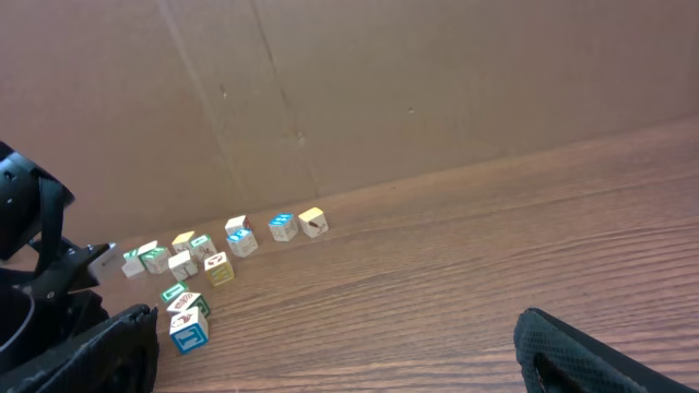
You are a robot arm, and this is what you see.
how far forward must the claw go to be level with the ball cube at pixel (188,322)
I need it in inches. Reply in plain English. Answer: Looking down the gripper's axis, the fingertips are behind the ball cube at pixel (188,322) by 8.4 in.
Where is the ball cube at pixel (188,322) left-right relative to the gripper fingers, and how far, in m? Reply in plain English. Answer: To line the gripper up with the ball cube at pixel (188,322), it needs to move 0.170 m to the left.
